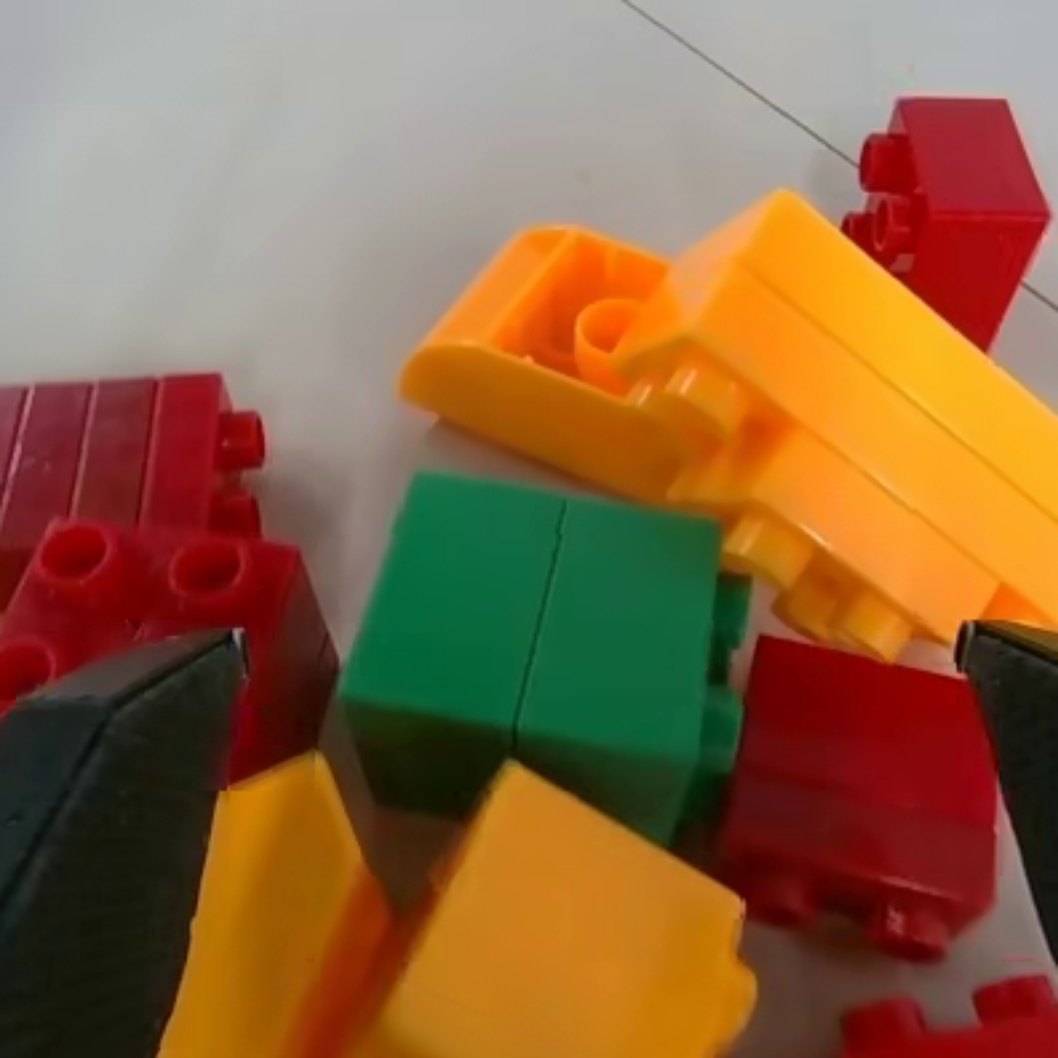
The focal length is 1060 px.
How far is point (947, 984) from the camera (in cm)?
11.6
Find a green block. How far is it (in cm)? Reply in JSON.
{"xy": [431, 685], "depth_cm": 11.0}
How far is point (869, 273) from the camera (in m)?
0.123
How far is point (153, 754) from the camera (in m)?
0.076
